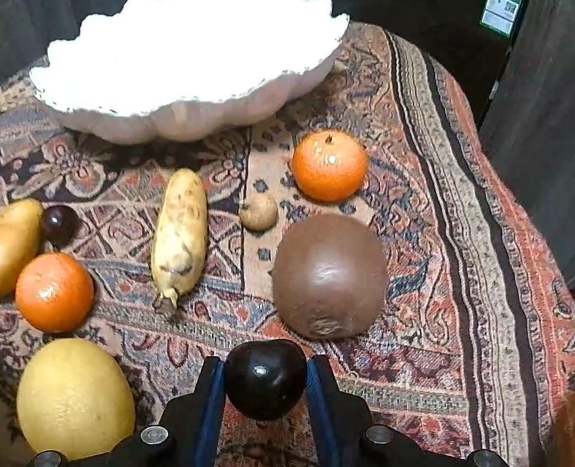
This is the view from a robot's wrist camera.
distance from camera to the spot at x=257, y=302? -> 19.1 cm
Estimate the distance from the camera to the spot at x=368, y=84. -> 33.0 cm
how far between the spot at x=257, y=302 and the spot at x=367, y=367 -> 6.7 cm
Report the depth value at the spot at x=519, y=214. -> 23.9 cm
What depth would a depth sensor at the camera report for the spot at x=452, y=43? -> 43.0 cm
